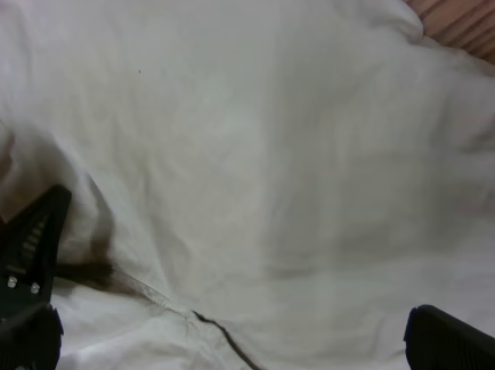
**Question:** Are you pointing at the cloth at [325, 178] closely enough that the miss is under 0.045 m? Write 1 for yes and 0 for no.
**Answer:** 0

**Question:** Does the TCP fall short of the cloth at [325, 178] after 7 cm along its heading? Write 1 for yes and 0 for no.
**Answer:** 1

